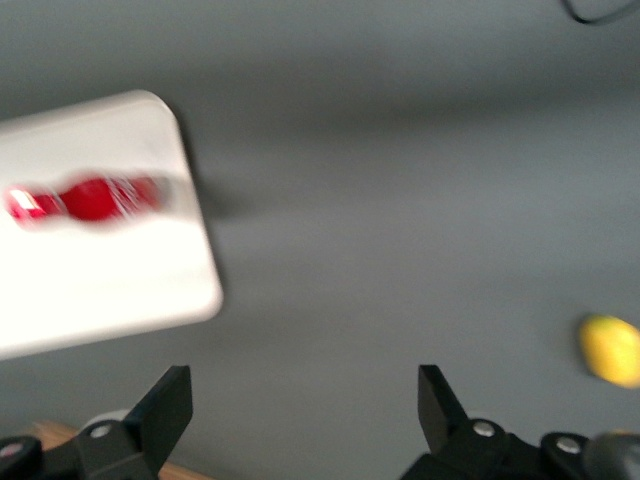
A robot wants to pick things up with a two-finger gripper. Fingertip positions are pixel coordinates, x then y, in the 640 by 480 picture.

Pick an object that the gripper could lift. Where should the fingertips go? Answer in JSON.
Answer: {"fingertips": [[60, 174], [71, 232]]}

